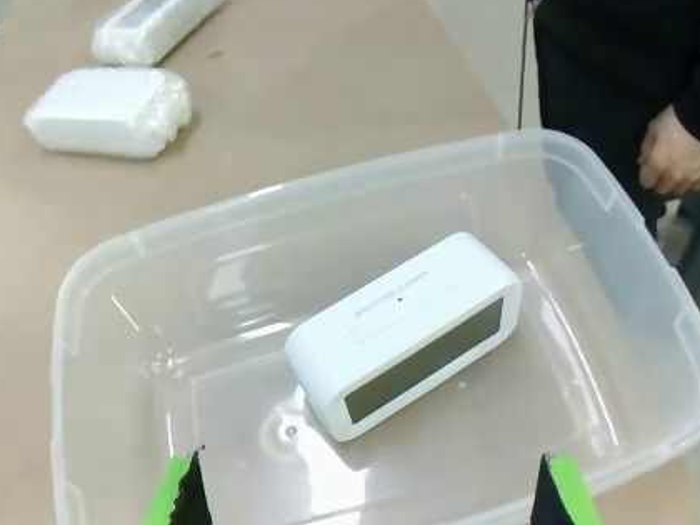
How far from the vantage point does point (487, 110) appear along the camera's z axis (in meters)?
0.521

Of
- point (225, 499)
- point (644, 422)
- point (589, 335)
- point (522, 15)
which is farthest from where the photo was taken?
point (522, 15)

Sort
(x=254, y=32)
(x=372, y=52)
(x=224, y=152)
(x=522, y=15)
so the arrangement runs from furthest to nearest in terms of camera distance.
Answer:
(x=522, y=15)
(x=254, y=32)
(x=372, y=52)
(x=224, y=152)

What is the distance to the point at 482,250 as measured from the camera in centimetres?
34.7

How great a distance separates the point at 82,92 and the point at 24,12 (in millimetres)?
449

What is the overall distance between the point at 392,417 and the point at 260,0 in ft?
1.787

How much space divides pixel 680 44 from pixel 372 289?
43.3 cm

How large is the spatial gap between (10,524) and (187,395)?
0.160m

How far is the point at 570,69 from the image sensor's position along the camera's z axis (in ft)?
2.110

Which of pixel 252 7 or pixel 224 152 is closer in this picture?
pixel 224 152

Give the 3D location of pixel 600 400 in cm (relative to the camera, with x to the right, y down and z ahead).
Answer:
(15.7, 8.5, 35.0)

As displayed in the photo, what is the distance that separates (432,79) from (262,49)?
190 mm

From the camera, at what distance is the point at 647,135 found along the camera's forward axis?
0.612 metres

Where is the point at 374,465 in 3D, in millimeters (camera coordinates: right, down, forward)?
(15, 121, 347)

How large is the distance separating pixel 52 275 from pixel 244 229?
8.72 inches

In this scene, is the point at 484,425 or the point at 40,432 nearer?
the point at 484,425

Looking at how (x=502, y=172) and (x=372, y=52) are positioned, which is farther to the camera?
(x=372, y=52)

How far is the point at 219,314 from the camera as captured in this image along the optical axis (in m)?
0.396

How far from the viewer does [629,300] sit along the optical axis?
323 millimetres

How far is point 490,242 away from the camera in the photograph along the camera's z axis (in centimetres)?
40.7

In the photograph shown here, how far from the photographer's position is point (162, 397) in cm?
38.8

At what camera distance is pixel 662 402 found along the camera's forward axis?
29.7cm

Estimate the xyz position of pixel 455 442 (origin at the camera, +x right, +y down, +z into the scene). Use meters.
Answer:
(0.064, 0.108, 0.350)
